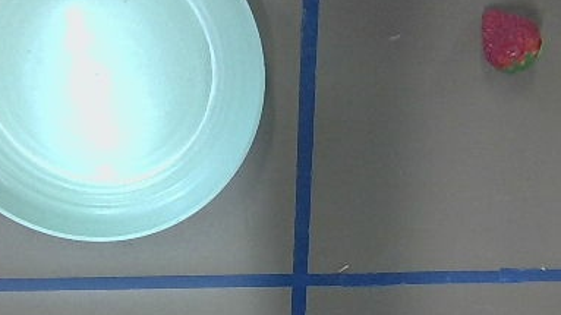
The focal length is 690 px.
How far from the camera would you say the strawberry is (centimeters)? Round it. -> 38
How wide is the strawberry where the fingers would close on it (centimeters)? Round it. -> 3
